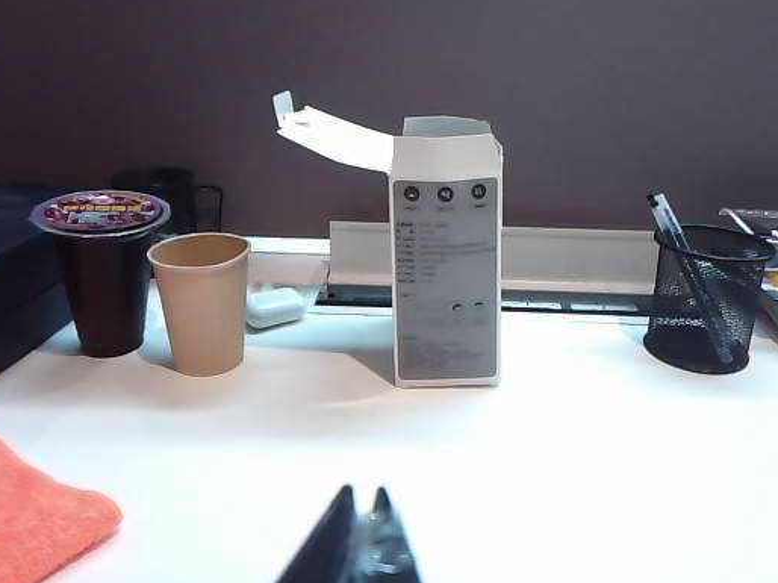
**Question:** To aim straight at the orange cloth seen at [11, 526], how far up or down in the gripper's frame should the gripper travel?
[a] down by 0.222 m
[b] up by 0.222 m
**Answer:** a

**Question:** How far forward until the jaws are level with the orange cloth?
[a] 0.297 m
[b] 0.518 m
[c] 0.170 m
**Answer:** c

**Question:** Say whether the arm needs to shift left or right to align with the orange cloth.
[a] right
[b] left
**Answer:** b

